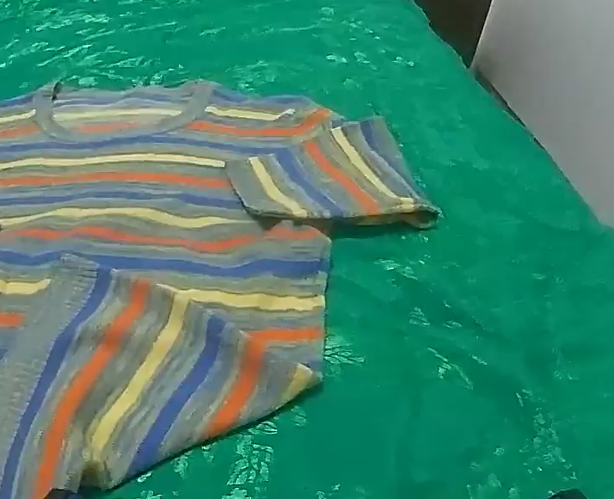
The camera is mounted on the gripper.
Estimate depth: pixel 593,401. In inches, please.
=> Close to 11.7 inches.
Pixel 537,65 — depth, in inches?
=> 60.2 inches, roughly.
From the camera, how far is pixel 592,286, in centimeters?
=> Its depth is about 38.5 centimeters.
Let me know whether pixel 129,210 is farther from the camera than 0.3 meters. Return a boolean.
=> true
